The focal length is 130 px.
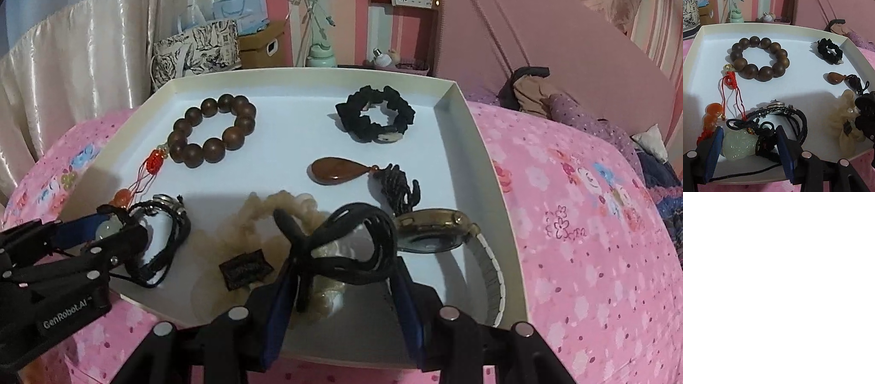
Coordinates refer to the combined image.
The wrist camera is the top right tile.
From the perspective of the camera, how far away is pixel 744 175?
0.103 metres

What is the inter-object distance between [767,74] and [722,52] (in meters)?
0.094

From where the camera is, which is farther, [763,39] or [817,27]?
[817,27]

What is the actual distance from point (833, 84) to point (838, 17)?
1027 mm

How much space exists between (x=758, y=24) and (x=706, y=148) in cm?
22.1

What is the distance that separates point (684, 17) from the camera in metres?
0.373

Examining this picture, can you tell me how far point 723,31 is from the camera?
0.207 m

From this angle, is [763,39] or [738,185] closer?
[738,185]

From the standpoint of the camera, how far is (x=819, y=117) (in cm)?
16.3

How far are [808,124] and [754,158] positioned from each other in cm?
7.4

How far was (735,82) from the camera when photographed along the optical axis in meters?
0.157

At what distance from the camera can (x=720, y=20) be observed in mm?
798

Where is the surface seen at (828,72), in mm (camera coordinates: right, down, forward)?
(89, -41, 223)

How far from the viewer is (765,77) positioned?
6.67 inches

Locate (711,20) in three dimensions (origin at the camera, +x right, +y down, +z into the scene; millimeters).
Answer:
(-384, -468, 642)

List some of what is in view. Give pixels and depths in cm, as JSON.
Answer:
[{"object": "tray", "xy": [688, 80], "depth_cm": 13.7}]

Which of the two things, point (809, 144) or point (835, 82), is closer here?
point (809, 144)

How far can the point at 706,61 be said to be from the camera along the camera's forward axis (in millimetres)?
178
